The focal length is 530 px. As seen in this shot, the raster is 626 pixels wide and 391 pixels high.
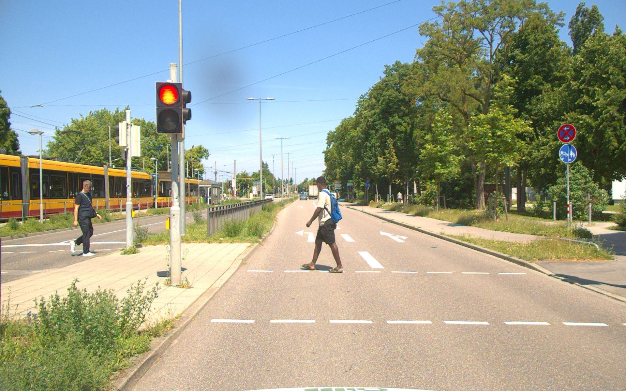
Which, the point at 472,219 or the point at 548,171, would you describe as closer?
the point at 472,219

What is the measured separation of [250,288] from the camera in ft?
27.8

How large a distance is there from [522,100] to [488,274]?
3413 centimetres

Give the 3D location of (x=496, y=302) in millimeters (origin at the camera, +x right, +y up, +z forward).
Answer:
(2515, -1478, 7415)

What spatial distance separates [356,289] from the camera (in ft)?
27.4

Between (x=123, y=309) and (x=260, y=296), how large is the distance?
345 centimetres

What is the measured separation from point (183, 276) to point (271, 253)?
4.97 metres

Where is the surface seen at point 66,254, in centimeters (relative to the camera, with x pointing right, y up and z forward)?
(-653, -154, 1366)

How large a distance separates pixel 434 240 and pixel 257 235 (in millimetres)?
5667

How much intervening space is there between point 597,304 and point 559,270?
3066mm

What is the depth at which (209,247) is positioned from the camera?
1373 cm

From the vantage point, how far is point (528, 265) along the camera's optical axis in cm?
1127

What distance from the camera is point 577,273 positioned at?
10054mm

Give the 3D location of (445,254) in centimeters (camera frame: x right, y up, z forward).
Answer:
(318, -149, 1311)

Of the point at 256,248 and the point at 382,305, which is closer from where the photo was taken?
the point at 382,305

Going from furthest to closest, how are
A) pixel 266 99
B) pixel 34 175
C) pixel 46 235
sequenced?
pixel 266 99
pixel 34 175
pixel 46 235

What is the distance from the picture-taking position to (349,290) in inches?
329

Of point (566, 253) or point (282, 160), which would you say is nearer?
point (566, 253)

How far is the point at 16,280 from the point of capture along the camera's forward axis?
28.6 feet

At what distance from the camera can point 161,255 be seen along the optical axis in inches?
474

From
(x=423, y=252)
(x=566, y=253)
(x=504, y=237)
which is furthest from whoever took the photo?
(x=504, y=237)

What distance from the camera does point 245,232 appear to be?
18.0 m

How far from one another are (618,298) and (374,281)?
3.73 meters
